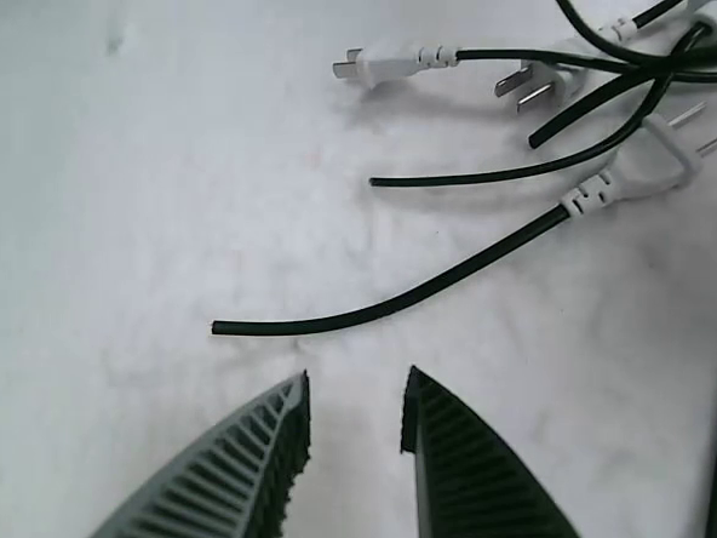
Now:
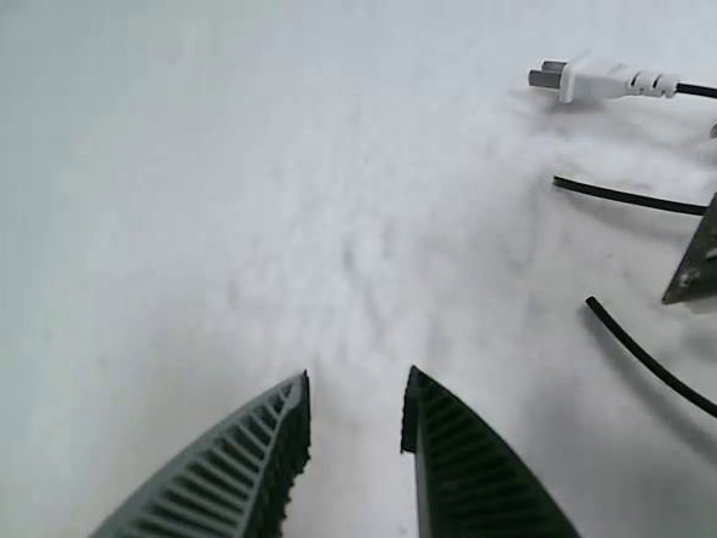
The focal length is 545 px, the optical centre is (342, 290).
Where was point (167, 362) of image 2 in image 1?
[57, 459]
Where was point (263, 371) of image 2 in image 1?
[151, 439]
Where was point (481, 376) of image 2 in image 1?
[351, 380]
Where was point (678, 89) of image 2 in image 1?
[458, 56]
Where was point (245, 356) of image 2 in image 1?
[131, 430]
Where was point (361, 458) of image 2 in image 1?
hidden
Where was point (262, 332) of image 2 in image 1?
[142, 400]
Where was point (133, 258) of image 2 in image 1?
[4, 363]
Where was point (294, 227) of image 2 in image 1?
[153, 286]
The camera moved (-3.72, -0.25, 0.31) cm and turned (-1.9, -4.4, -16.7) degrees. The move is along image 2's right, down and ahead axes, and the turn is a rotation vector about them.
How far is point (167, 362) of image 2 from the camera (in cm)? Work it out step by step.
Same point in image 1: (57, 459)
Lens distortion: small
Without the rotation = (57, 459) rotated by (1.9, 4.4, 16.7) degrees = (78, 355)
Shift in x = 78 - 167 = -89 px
Pixels from centre = 78 - 342 = -264 px
Depth = (focal length · move right - pixels from centre · move ahead) / shift = (545 · (-3.72) - (-264) · 0.31) / (-89) = (-2027.4 - (-81.84)) / (-89) = -1945.56 / (-89) = 21.9 cm
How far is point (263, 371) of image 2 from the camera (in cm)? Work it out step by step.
Same point in image 1: (151, 439)
Lens distortion: small
Without the rotation = (151, 439) rotated by (1.9, 4.4, 16.7) degrees = (167, 363)
Shift in x = 167 - 263 = -96 px
Pixels from centre = 167 - 342 = -175 px
Depth = (focal length · move right - pixels from centre · move ahead) / shift = (545 · (-3.72) - (-175) · 0.31) / (-96) = (-2027.4 - (-54.25)) / (-96) = -1973.15 / (-96) = 20.6 cm
